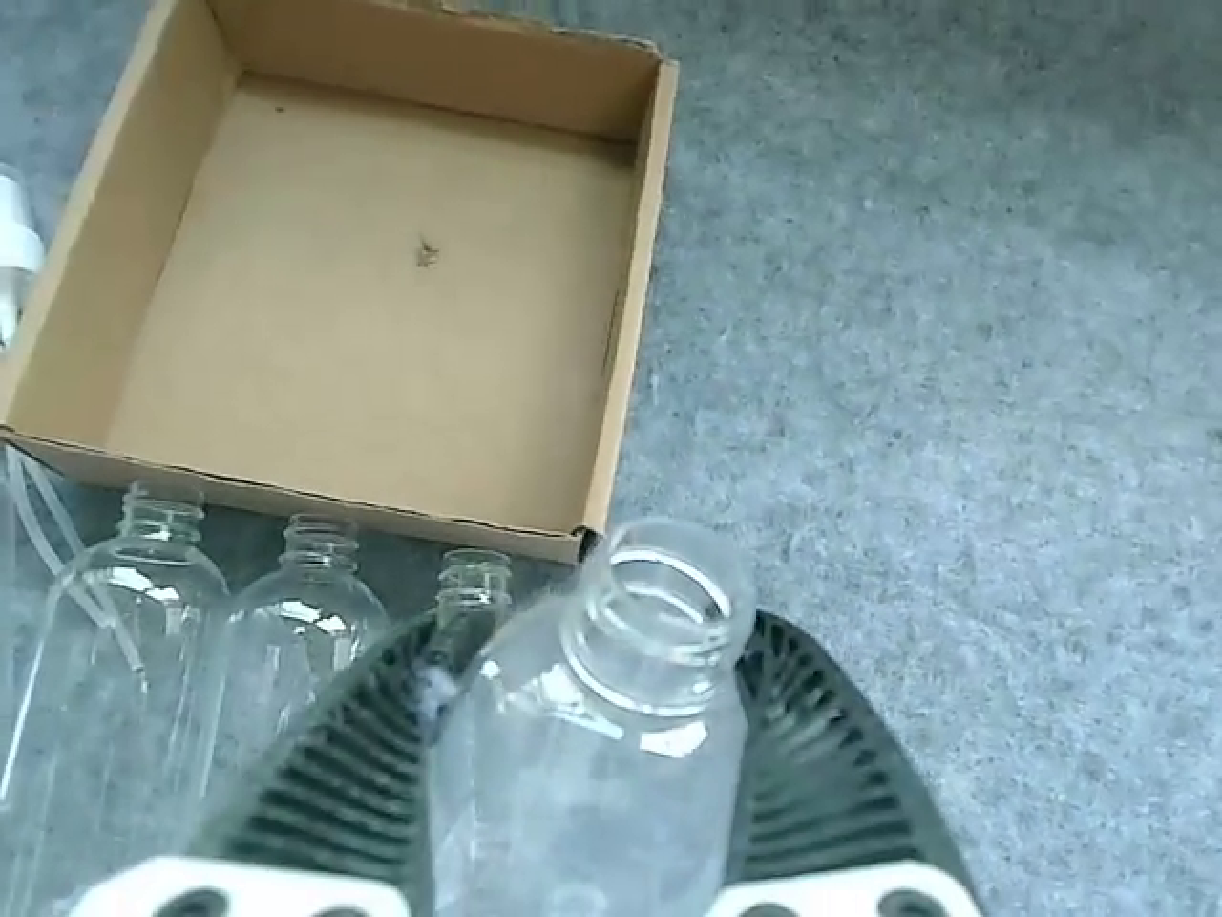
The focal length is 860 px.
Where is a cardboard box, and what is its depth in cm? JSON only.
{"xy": [340, 285], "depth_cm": 27.3}
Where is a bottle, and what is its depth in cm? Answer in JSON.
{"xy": [100, 768], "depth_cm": 22.2}
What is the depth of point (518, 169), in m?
0.293
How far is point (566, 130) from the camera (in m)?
0.297
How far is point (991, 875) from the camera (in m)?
0.237
